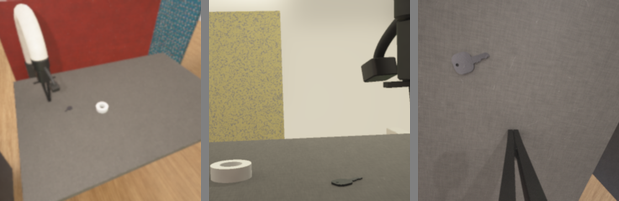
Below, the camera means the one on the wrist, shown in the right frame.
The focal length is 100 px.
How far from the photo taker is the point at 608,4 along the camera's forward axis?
0.127m

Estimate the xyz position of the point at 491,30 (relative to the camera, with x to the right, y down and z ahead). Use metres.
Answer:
(-0.034, -0.083, 0.111)

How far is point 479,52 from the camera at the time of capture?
0.375ft

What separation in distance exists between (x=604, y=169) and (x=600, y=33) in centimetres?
52.6

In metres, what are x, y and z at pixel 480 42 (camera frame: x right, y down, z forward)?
(-0.048, -0.071, 0.112)

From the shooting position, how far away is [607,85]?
0.153m

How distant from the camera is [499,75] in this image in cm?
12.4

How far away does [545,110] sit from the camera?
14.7 centimetres

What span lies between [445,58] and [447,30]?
0.031 metres

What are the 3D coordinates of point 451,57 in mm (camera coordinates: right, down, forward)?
(-84, -54, 110)

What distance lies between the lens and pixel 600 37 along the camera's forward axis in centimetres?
13.5

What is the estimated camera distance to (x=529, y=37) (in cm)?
12.0

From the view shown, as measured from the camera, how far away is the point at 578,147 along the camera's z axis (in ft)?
0.569

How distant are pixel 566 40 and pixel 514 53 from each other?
6.7 cm

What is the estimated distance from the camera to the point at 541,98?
14.2 centimetres

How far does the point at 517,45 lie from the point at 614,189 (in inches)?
23.00
